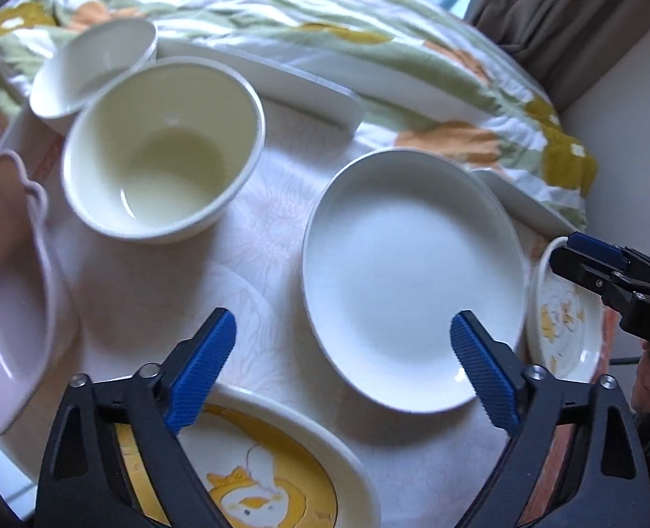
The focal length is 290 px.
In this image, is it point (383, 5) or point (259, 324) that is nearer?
point (259, 324)

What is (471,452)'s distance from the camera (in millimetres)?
182

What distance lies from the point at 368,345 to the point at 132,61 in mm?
287

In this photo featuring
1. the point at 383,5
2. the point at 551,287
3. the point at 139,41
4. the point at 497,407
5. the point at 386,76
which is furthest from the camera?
the point at 383,5

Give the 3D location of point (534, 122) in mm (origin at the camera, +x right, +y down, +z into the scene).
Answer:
(556, -364, 544)

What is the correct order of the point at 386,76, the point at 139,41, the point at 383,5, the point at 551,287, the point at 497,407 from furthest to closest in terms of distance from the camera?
the point at 383,5
the point at 386,76
the point at 551,287
the point at 139,41
the point at 497,407

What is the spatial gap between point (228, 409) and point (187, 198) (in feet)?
0.431

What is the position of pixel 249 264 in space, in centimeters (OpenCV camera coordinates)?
(-4.7, 0.1, 17.5)

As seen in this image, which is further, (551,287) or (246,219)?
(551,287)

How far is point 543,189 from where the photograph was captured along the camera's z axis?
0.526m

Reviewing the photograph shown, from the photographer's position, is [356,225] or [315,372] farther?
[356,225]

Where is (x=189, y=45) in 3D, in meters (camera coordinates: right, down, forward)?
(-0.111, -0.166, 0.158)

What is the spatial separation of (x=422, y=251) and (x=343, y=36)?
1.450 feet

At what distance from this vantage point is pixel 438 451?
17.6 centimetres

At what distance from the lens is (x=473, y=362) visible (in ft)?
0.294

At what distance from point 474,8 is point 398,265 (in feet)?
4.267

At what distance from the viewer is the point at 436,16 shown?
57.6 centimetres

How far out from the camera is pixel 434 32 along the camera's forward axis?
567 mm

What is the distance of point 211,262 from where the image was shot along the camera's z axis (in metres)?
0.169

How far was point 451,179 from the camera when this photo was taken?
0.204 m

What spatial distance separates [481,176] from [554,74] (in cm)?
120.1

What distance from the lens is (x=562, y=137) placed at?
524 mm

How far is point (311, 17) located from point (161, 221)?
2.084ft
